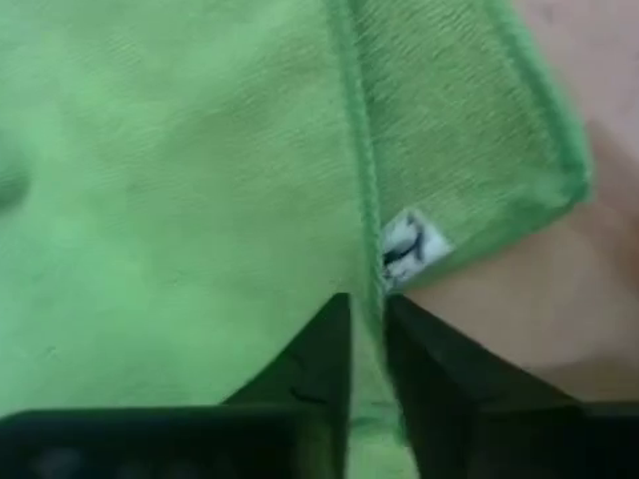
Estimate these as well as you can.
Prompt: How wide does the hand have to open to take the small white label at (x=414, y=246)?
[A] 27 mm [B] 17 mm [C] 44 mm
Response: B

